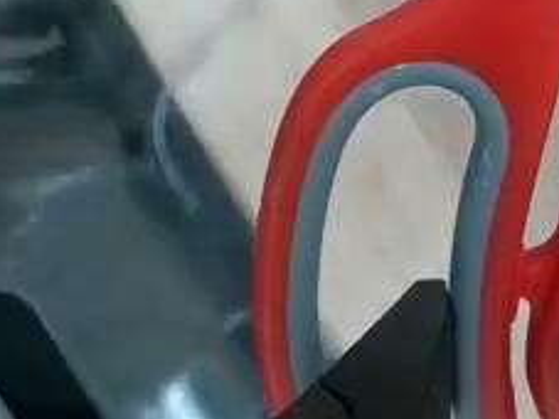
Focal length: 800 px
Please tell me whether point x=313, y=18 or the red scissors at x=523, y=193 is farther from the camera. Point x=313, y=18
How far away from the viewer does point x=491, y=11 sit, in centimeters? 8.3 cm
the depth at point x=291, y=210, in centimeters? 9.7 cm
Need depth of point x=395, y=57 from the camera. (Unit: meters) 0.087 m
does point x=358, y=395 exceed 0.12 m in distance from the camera No
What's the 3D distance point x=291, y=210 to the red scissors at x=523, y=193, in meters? 0.027 m
